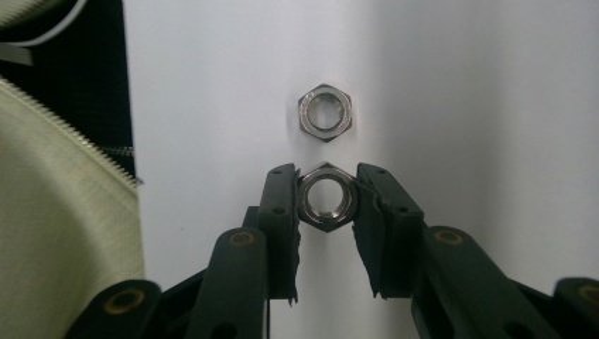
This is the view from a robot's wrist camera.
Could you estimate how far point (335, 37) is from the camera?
5 in
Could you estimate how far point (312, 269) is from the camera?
5 in
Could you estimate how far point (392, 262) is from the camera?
3 in
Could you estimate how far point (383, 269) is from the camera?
3 in
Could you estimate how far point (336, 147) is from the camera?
5 in
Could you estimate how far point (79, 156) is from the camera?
6 in
